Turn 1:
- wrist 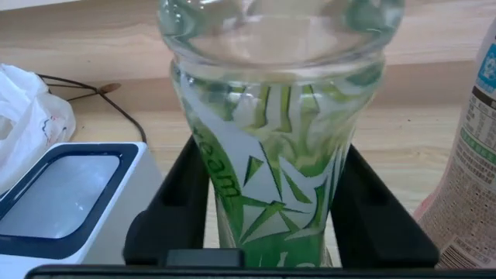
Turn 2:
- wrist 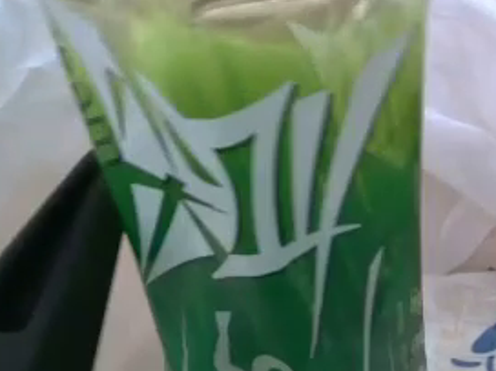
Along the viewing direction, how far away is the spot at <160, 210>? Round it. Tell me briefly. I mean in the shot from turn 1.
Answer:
About 8 centimeters.
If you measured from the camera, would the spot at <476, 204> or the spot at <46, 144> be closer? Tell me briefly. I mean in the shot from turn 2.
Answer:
It's the spot at <46, 144>.
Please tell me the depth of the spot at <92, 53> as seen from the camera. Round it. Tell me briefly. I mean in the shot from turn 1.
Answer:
It's about 52 centimeters away.
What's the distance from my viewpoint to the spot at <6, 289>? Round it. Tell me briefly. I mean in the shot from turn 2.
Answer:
9 centimeters.
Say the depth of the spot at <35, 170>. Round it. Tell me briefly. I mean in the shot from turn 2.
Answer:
It's roughly 17 centimeters from the lens.
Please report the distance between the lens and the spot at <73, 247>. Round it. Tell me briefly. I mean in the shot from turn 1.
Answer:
It's roughly 15 centimeters from the lens.
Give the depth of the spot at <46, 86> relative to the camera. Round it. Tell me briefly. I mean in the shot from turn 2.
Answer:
It's 16 centimeters away.
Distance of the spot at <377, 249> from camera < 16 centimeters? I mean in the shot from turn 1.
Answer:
Yes
